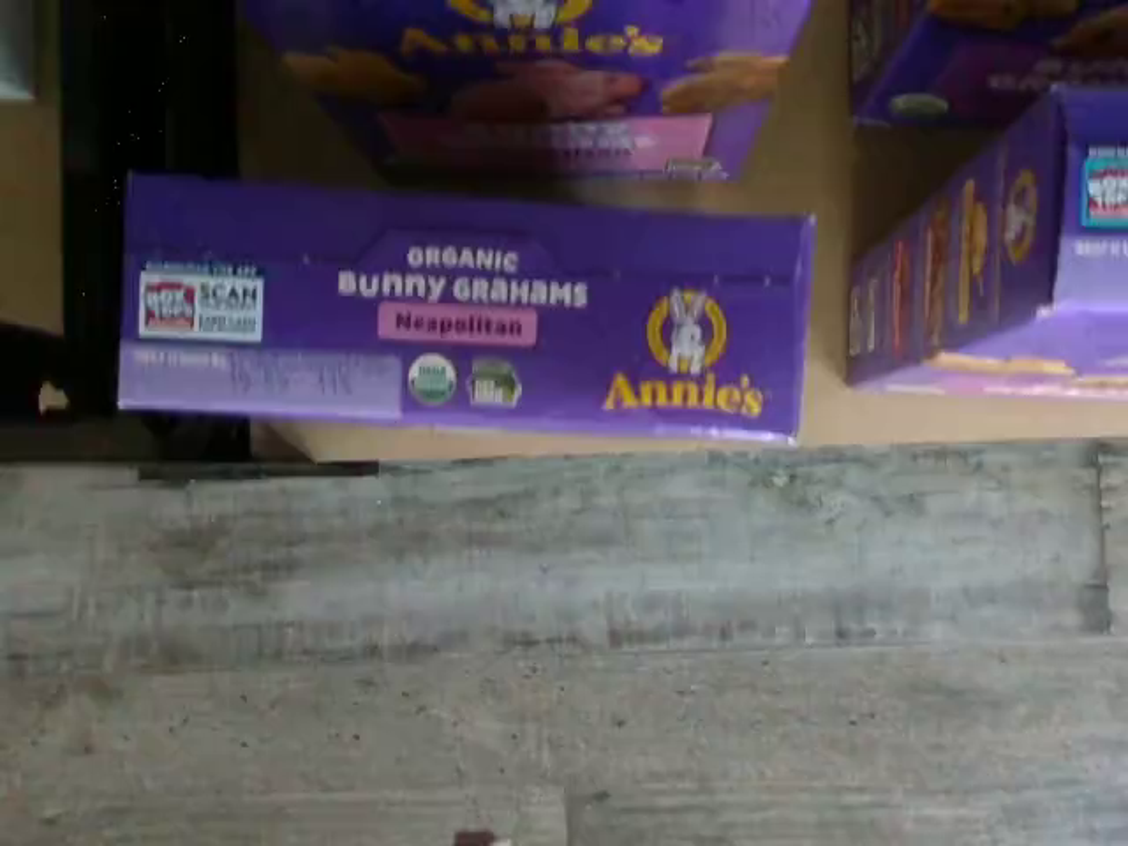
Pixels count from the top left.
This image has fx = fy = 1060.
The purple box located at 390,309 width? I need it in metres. 0.045 metres
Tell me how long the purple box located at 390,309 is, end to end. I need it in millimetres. 134 millimetres
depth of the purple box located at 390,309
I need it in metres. 0.209 metres
